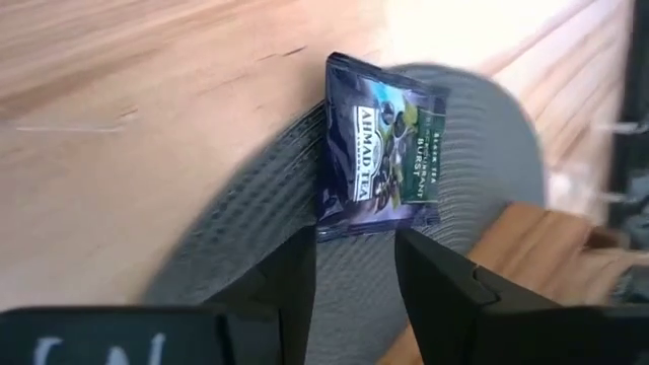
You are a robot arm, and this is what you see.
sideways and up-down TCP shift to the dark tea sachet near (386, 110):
1.1 cm to the right, 4.1 cm up
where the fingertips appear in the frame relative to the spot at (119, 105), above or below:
below
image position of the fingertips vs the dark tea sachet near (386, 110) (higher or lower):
lower
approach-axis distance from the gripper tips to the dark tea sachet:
2.4 cm
